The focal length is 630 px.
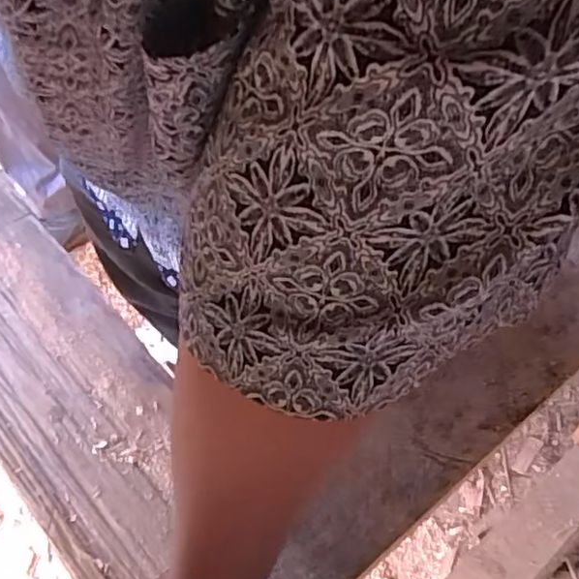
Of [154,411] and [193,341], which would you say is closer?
[193,341]

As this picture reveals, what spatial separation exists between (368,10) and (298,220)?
0.178 ft

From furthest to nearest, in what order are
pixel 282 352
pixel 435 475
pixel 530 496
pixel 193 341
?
pixel 530 496
pixel 435 475
pixel 193 341
pixel 282 352

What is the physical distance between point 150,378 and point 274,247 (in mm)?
392

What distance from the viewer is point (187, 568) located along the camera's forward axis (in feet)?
1.016

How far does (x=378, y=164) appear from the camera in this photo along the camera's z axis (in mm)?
164

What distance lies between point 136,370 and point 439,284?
0.417 m

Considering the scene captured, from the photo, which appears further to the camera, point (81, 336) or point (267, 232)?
point (81, 336)

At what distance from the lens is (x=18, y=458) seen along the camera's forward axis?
1.625ft

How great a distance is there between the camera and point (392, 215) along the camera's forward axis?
0.555ft

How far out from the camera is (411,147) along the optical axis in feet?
0.519

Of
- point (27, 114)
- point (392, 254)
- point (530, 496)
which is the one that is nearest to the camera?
point (392, 254)

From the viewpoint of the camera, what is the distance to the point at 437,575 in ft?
3.641

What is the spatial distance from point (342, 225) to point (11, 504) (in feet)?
4.221

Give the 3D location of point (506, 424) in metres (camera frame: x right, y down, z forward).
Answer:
(0.180, 0.113, 0.504)

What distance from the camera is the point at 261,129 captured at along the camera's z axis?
0.174 meters

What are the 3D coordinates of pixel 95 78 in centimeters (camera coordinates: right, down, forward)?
(-8.3, -8.8, 28.6)

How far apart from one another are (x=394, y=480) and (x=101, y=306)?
1.051ft

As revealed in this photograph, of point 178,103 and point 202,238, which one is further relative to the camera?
point 202,238

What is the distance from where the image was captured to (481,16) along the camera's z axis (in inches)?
5.66

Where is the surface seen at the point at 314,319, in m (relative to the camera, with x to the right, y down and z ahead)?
(0.008, 0.010, 0.199)

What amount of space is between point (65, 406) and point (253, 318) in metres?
0.377

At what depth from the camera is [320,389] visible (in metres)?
0.210
